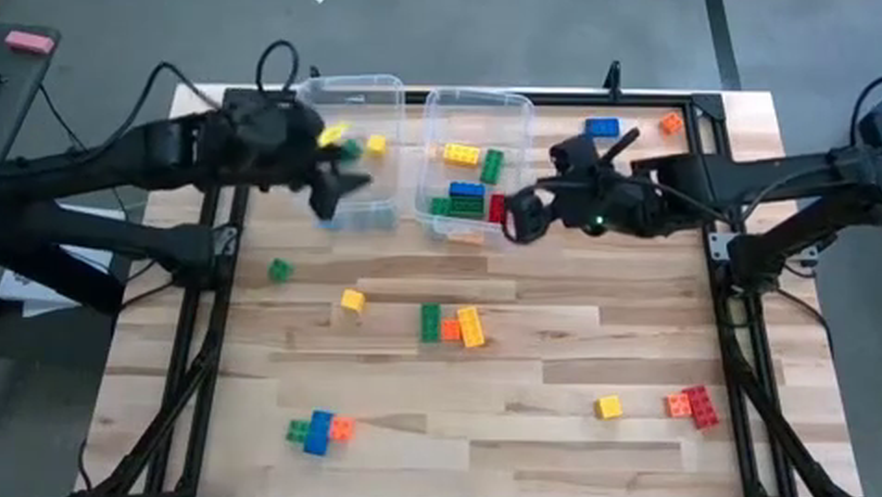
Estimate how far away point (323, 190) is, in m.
0.705
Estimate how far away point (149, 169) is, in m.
0.642
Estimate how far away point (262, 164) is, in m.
0.715
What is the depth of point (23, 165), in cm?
66.8
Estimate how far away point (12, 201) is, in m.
0.664
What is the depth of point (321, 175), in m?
0.721
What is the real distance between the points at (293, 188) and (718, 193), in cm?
50.5
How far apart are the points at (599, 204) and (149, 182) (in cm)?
49.1
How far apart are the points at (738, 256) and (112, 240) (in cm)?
92.0
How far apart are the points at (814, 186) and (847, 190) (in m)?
0.047
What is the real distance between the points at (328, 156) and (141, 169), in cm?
25.3
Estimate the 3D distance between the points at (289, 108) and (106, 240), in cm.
33.2
